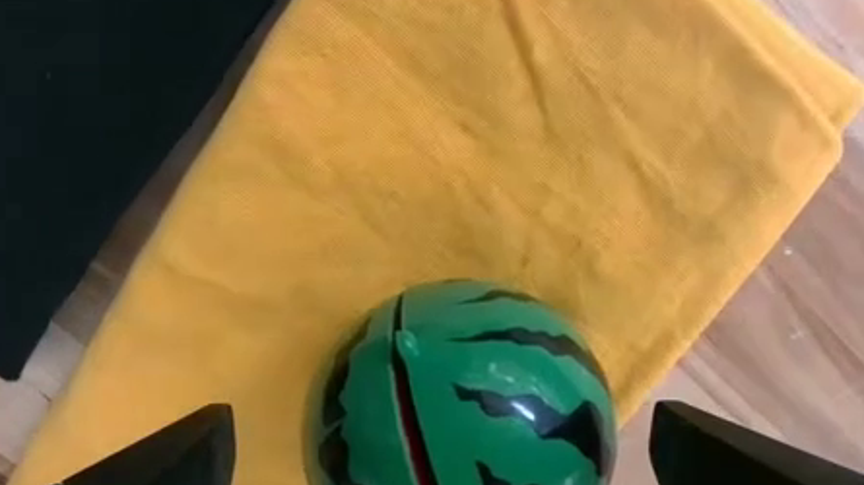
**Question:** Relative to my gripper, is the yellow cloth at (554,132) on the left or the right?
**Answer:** right

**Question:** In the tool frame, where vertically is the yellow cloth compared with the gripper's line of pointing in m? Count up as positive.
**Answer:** 0.046

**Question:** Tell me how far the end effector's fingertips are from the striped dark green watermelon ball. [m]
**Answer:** 0.006

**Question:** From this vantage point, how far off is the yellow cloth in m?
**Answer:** 0.137

